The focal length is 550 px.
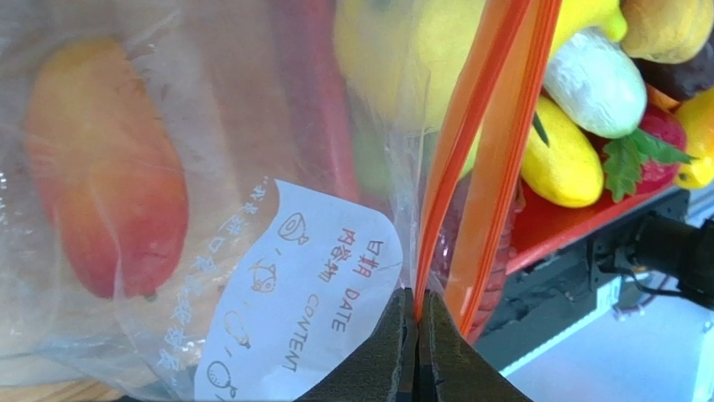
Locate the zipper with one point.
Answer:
(496, 90)

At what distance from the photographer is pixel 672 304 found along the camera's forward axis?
72.3 centimetres

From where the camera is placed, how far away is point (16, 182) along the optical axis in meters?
0.28

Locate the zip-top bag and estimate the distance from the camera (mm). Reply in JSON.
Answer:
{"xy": [65, 64], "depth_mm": 281}

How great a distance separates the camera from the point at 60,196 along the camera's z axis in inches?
11.52

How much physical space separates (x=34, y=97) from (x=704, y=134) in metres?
0.47

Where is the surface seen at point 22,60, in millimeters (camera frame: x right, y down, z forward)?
(-153, -64, 274)

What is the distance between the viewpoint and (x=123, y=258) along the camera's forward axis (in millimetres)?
304

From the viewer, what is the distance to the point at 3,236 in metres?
0.29

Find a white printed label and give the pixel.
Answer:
(312, 284)

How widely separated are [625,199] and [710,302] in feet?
0.61

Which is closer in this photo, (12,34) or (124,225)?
(12,34)

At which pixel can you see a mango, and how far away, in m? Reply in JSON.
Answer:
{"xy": [103, 203], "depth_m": 0.296}

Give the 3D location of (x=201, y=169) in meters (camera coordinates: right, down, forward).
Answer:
(-0.083, -0.016, 0.308)

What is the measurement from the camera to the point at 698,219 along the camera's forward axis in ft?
2.27

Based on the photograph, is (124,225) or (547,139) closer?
(124,225)

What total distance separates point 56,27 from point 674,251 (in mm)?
570

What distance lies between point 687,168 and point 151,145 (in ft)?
1.34

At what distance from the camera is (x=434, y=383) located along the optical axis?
0.266 feet

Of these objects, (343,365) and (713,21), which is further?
(713,21)

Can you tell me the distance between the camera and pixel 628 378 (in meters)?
0.72
